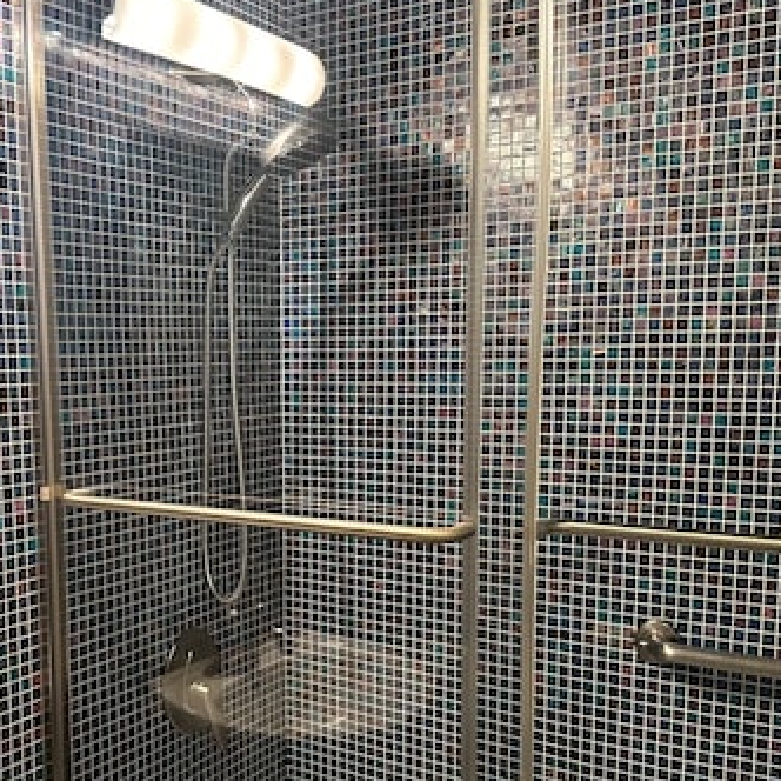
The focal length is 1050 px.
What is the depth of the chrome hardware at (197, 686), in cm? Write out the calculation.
Endpoints: (203, 625), (214, 742)
True span ≈ 20.1 cm
Span in the image = √((214 - 203)² + (742 - 625)²) = 118 px
Distance from the camera = focal length · true span / span in the image = 1050 · 20.1 / 118 = 178.9 cm
